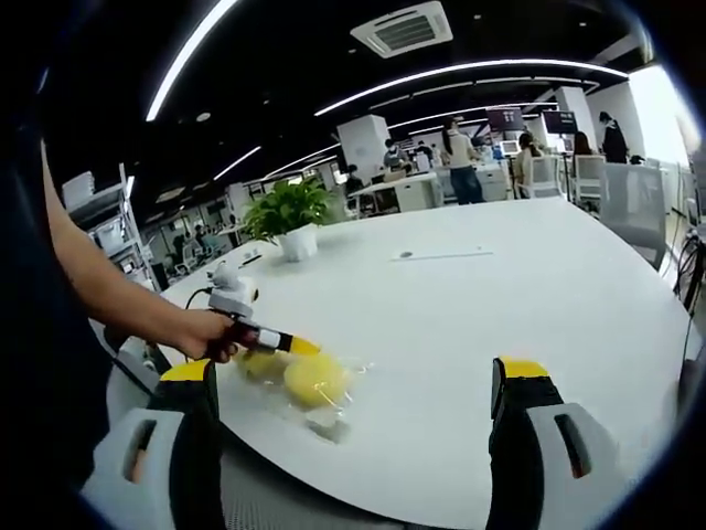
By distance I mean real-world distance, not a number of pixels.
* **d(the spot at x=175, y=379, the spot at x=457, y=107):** 7.008 metres
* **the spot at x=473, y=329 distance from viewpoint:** 0.318 metres
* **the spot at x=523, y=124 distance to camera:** 2.178 metres
